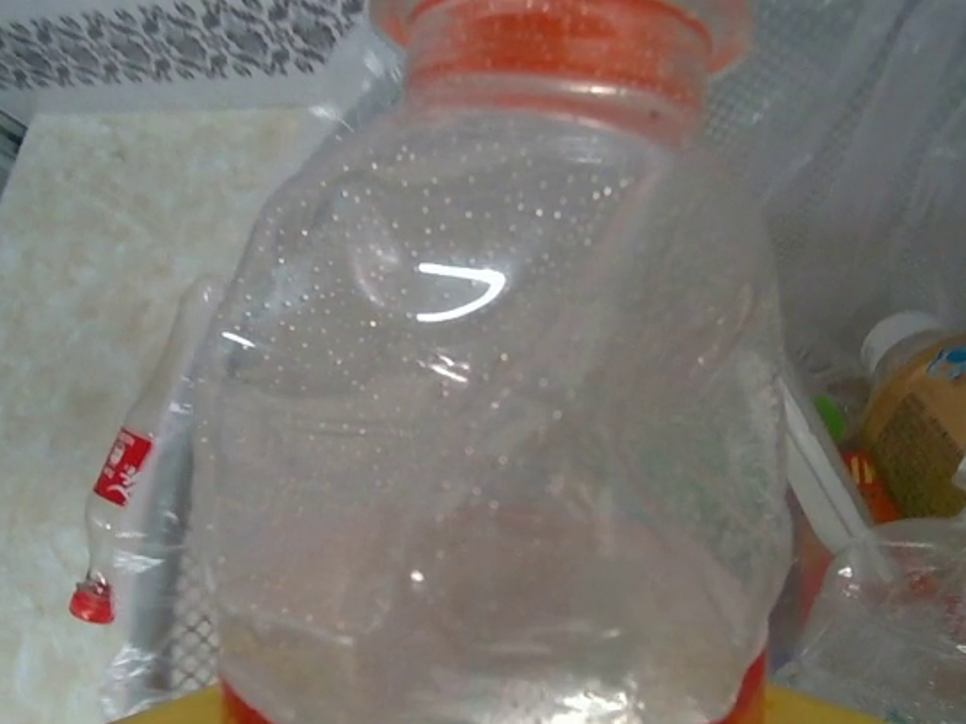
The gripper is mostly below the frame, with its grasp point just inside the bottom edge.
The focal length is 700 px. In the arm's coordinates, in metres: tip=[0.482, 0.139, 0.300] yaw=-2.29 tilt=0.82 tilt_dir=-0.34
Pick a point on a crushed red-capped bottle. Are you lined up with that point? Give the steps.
Crushed red-capped bottle: pixel (116, 504)
Going straight down, the gripper lands at: (712, 656)
Error right in the image ≈ -0.352 m
Error up in the image ≈ 0.093 m
Image right, in the arm's axes = (cos(yaw), sin(yaw)) = (cos(-2.29), sin(-2.29)) = (-0.659, -0.752)
Image up, in the arm's axes = (-sin(yaw), cos(yaw)) = (0.752, -0.659)
Move = error right * image right + error up * image up = -0.352 * (-0.659, -0.752) + 0.093 * (0.752, -0.659) = (0.302, 0.203) m
Target = tip + move = (0.482, 0.139) + (0.302, 0.203) = (0.784, 0.342) m
Length of the move = sqrt(0.302^2 + 0.203^2) = 0.364 m
Lined up (within 0.02 m)? 0.364 >= 0.02, so no
